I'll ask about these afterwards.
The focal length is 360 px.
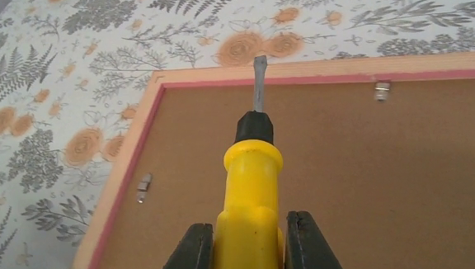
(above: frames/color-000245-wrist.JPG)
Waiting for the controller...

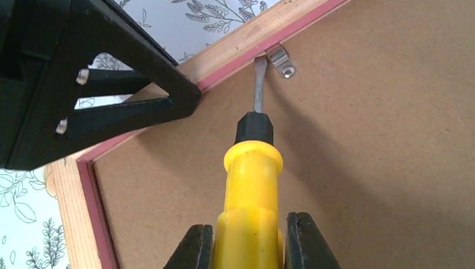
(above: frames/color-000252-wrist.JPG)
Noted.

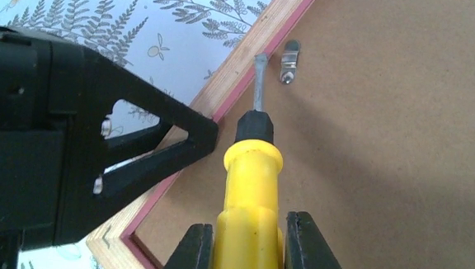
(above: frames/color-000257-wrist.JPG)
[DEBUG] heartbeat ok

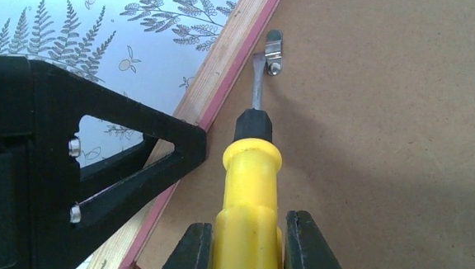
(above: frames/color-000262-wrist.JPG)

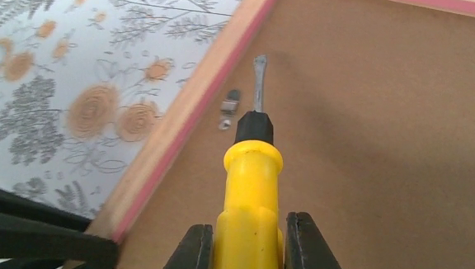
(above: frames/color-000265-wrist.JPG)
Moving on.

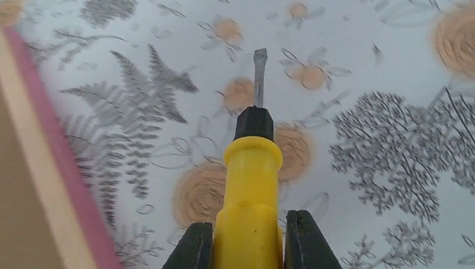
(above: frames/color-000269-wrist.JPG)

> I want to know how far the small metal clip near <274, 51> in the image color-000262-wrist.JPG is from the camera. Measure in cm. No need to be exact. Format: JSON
{"answer_cm": 16}
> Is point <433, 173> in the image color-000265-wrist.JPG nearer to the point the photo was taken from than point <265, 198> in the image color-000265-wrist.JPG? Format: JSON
{"answer": false}
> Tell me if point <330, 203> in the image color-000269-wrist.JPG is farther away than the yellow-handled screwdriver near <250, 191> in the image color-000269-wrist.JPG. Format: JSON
{"answer": true}
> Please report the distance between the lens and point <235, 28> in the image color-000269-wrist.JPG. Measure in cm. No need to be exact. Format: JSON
{"answer_cm": 20}
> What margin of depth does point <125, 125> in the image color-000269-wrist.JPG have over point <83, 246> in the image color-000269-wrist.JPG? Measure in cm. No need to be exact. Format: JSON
{"answer_cm": 4}
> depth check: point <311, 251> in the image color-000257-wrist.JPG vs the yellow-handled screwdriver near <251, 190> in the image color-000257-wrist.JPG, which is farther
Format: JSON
{"answer": "yellow-handled screwdriver near <251, 190> in the image color-000257-wrist.JPG"}
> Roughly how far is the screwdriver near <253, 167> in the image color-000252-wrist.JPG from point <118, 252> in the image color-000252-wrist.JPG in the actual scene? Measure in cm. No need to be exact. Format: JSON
{"answer_cm": 9}
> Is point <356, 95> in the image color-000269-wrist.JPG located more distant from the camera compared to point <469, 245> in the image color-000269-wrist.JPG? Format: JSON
{"answer": true}
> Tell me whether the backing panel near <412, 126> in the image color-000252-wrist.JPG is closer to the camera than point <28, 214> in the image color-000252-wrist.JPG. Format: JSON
{"answer": true}
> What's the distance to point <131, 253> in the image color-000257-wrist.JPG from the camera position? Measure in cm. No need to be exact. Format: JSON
{"answer_cm": 17}
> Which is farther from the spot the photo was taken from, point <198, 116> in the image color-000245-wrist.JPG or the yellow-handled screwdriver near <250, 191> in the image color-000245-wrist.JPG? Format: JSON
{"answer": "point <198, 116> in the image color-000245-wrist.JPG"}
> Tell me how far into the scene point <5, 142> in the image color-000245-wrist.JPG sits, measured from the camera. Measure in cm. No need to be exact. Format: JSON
{"answer_cm": 37}
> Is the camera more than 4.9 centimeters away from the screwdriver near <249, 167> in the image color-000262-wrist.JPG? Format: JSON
{"answer": true}
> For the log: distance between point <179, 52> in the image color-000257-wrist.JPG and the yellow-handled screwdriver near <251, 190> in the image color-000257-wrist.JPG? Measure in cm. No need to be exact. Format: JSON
{"answer_cm": 14}
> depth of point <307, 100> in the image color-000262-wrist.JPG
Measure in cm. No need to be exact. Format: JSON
{"answer_cm": 15}
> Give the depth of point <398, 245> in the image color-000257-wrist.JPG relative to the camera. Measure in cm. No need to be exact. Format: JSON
{"answer_cm": 14}
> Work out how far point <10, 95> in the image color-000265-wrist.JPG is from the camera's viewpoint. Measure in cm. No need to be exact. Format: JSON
{"answer_cm": 27}
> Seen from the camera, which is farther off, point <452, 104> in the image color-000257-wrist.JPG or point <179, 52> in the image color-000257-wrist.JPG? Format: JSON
{"answer": "point <179, 52> in the image color-000257-wrist.JPG"}
